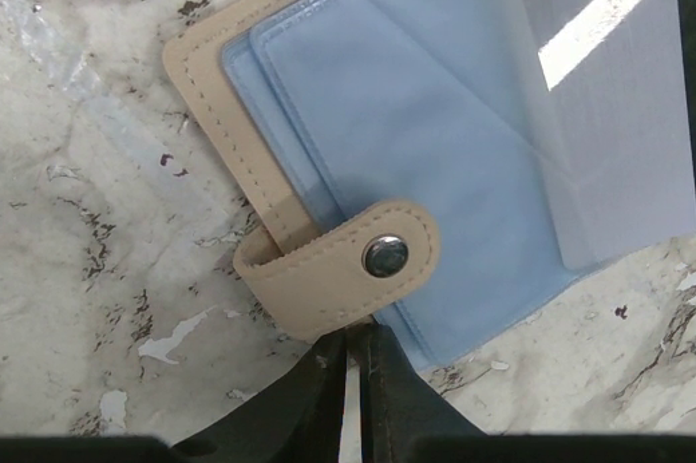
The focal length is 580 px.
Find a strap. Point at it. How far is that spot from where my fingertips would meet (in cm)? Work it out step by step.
Where the fingertips would meet: at (354, 336), depth ≈ 14.9 cm
Strap: at (316, 289), depth ≈ 12.0 cm
Ahead = object depth − fingertip depth = 12.0 − 14.9 = -2.9 cm
Right of the fingertips ≈ -0.6 cm
Down from the fingertips ≈ -1.3 cm
Distance = √(ahead² + right² + down²) = √((-2.9)² + (-0.6)² + (-1.3)²) = 3.2 cm
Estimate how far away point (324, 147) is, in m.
0.12
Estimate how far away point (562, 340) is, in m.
0.18
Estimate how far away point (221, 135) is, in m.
0.12
